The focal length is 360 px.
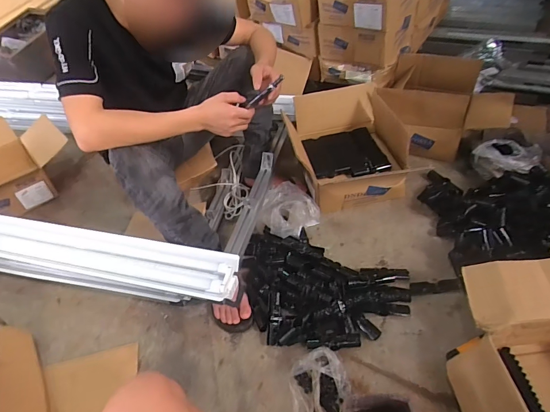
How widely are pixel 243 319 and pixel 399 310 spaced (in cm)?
40.1

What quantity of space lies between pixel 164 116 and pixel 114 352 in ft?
2.01

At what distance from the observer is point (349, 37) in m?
1.46

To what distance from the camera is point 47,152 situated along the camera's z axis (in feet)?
5.01

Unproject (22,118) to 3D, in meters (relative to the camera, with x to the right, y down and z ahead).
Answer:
(-1.245, -0.432, 1.796)

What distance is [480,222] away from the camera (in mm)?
1099

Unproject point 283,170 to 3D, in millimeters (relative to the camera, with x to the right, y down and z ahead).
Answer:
(31, -127, 1289)

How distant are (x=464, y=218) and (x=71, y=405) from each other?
1.17 meters

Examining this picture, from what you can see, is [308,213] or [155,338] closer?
[155,338]

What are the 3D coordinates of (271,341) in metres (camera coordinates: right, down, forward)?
(-0.009, 0.338, 0.908)

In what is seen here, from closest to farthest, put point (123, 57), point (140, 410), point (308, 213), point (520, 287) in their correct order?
point (140, 410)
point (520, 287)
point (123, 57)
point (308, 213)

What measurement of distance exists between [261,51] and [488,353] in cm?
95.5

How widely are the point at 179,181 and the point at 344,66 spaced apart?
0.85 m

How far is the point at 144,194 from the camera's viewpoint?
0.86m

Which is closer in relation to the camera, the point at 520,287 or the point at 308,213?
the point at 520,287

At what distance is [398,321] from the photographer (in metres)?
0.93

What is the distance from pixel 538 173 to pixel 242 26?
1096 millimetres

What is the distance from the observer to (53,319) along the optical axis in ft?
3.35

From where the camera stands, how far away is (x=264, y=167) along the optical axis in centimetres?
120.4

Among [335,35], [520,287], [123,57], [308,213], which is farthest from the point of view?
[335,35]

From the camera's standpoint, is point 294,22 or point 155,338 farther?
point 294,22

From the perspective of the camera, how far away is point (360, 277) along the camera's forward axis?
0.98 m

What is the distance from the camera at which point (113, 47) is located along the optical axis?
93.1 cm
